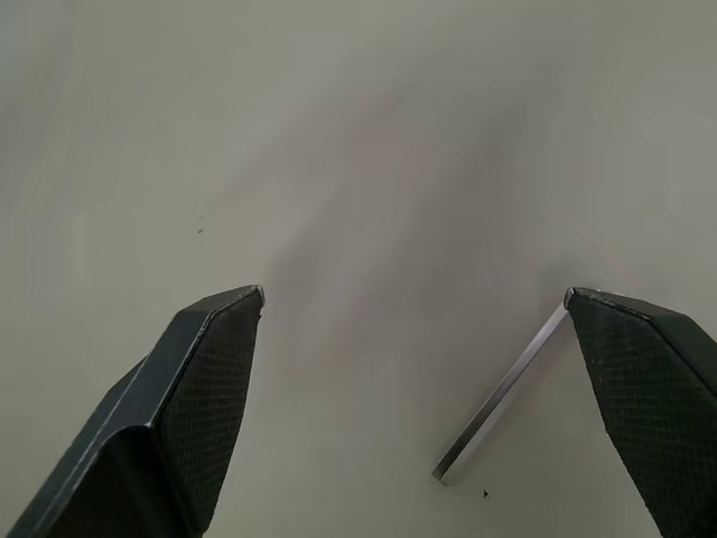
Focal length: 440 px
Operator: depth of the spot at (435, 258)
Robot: around 117 millimeters
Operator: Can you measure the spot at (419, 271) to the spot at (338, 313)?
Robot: around 24 millimeters
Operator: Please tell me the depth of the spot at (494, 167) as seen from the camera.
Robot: around 120 millimeters
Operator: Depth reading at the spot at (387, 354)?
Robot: around 112 millimeters
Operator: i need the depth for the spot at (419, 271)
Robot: around 117 millimeters
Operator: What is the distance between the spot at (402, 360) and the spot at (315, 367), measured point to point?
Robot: around 22 millimeters
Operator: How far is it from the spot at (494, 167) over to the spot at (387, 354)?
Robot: around 58 millimeters
